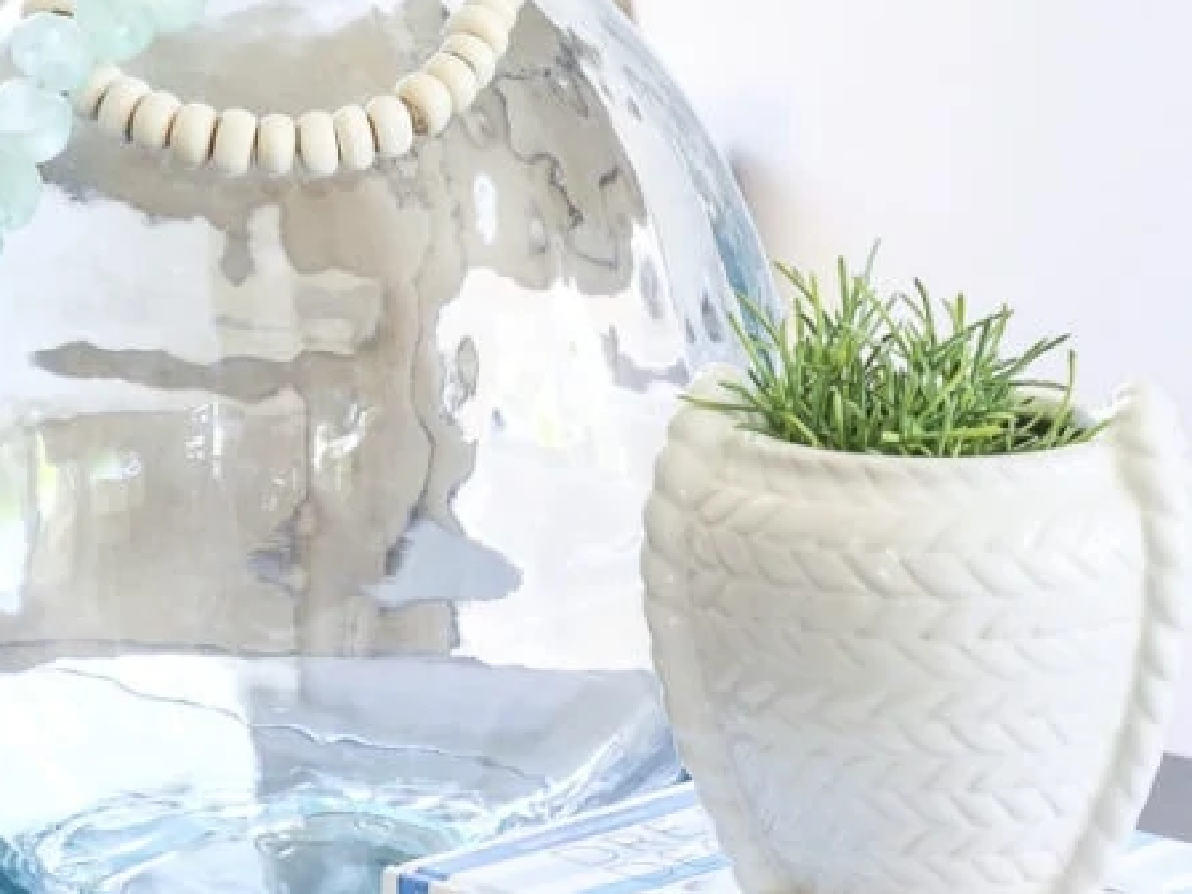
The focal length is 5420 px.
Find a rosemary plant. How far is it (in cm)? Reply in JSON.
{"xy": [895, 373], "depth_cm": 182.3}
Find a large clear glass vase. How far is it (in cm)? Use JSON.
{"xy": [262, 397], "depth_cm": 194.6}
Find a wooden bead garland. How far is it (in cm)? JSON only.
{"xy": [296, 131], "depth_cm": 194.2}
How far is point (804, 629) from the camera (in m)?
1.769
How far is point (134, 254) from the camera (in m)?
1.955
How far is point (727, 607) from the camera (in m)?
1.787
